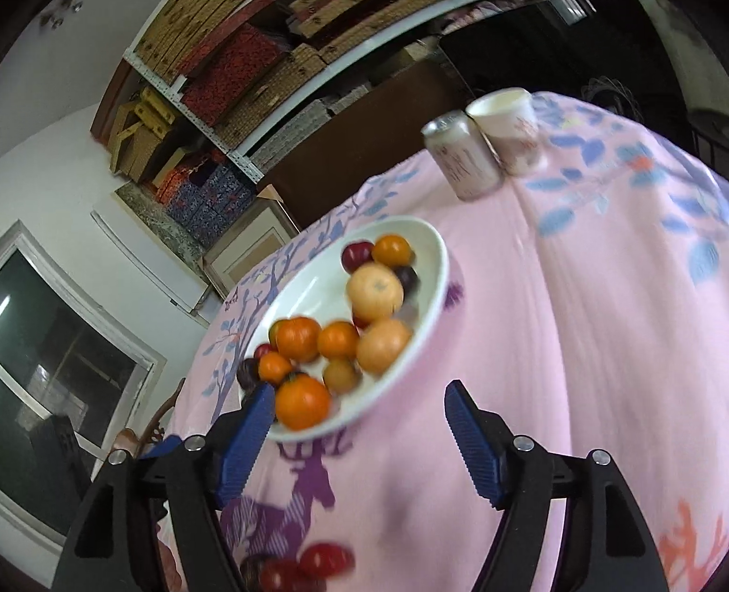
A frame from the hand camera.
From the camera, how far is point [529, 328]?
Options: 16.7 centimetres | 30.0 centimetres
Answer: 16.7 centimetres
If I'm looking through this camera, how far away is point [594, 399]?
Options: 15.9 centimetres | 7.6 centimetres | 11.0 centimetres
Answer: 11.0 centimetres
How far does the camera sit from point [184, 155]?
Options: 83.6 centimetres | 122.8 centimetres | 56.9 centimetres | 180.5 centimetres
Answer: 122.8 centimetres
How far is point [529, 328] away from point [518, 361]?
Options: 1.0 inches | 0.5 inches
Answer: 1.0 inches
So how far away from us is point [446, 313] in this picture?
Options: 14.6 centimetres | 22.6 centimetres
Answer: 22.6 centimetres
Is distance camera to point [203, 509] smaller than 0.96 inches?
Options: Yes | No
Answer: No
